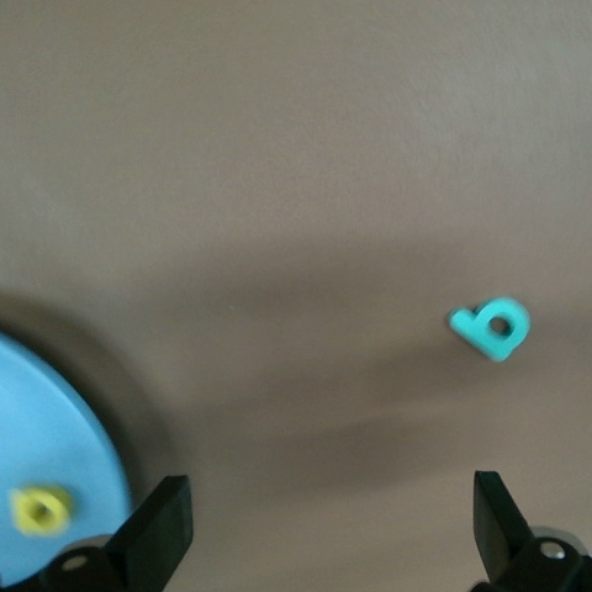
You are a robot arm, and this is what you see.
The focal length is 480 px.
<question>Along the approach axis, how far is the blue plate seen at [33, 434] ahead of the jaws?
A. 6.9 centimeters B. 3.2 centimeters</question>
<answer>A</answer>
<question>Does the blue plate seen at [33, 434] lie left or right of the jaws?
A. left B. right</question>
<answer>A</answer>
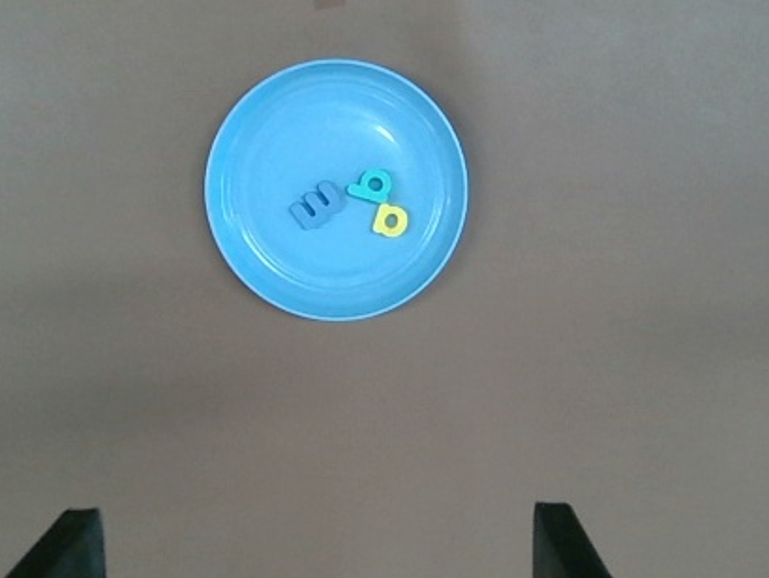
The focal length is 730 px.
<question>Along the approach axis, how far is the blue plate seen at [334, 119] ahead of the jaws?
A. 80.1 centimeters B. 157.7 centimeters C. 20.7 centimeters D. 40.7 centimeters</question>
<answer>D</answer>
